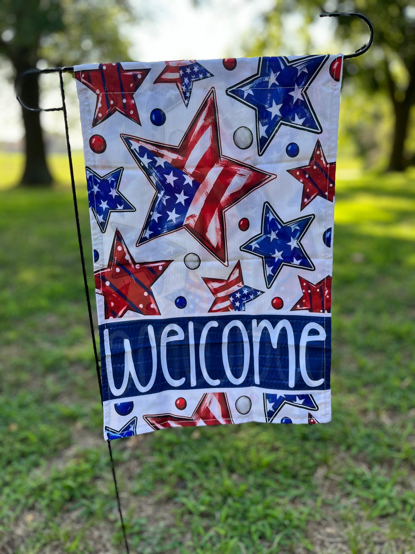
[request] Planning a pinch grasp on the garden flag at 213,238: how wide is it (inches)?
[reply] 11.5 inches.
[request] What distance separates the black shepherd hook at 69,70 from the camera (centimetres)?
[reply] 85.6 centimetres.
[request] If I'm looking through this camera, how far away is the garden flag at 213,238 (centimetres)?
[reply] 89.7 centimetres.
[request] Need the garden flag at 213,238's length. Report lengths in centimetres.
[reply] 44.5 centimetres.
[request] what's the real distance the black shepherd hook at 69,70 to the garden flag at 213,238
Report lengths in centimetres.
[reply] 26.2 centimetres.
